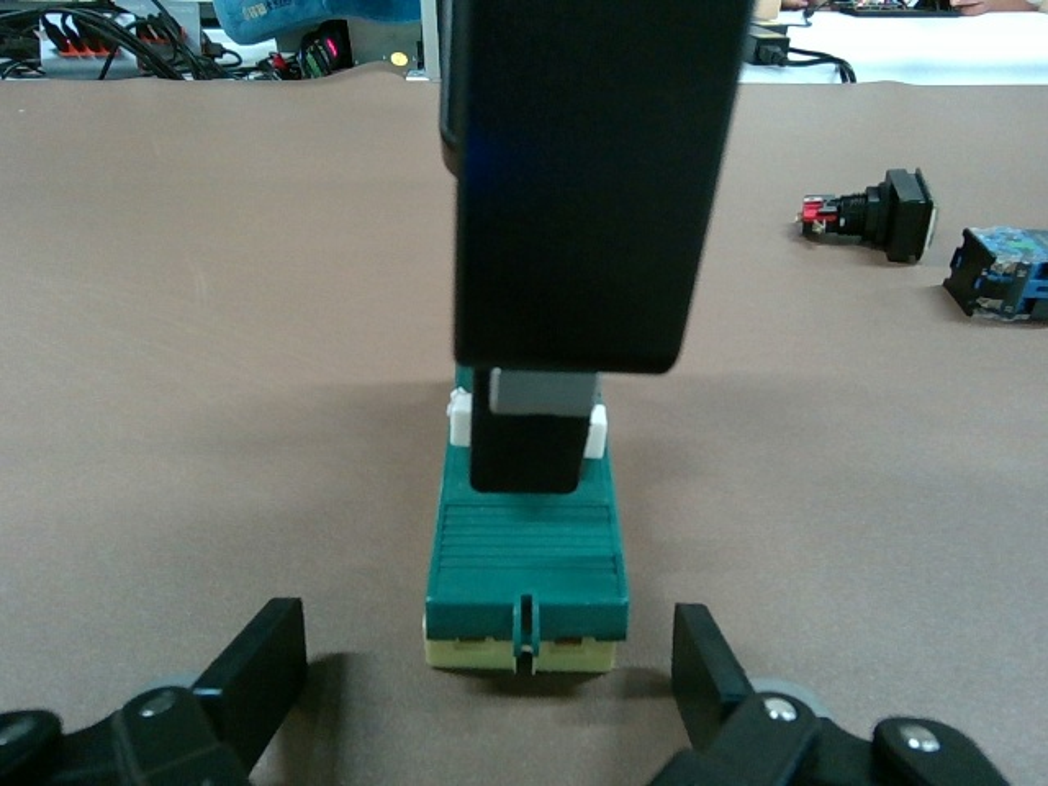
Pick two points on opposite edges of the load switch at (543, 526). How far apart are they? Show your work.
Physical size ≈ 4.2 cm
Edges: (436, 517), (621, 534)
Apparent size = √((621 − 436)² + (534 − 517)²) = 186 px
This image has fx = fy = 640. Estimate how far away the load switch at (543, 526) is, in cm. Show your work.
Depth = focal length × physical size ÷ apparent size = 640 × 4.2 ÷ 186 = 14.5 cm
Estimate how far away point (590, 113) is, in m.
0.08
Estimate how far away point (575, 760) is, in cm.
13.3
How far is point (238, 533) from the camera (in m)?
0.18
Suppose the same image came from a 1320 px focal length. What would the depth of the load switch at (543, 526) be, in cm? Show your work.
Depth = focal length × physical size ÷ apparent size = 1320 × 4.2 ÷ 186 = 29.8 cm
